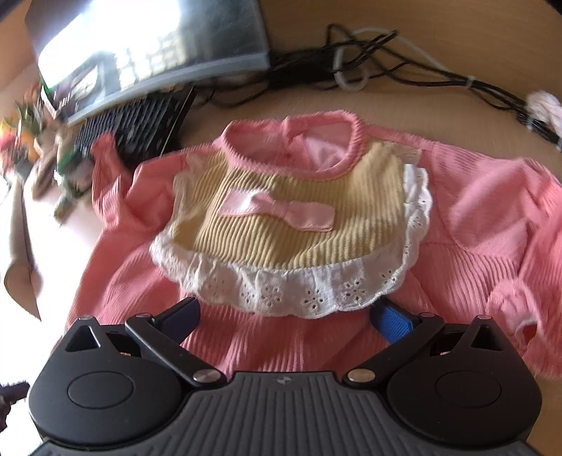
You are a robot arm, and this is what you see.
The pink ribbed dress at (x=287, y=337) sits 133 mm from the camera.
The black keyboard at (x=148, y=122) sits 331 mm from the camera.
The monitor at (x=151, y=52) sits 236 mm from the camera.
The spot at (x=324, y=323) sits 135 mm from the camera.
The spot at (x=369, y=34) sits 255 mm from the camera.
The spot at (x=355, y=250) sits 140 mm from the camera.
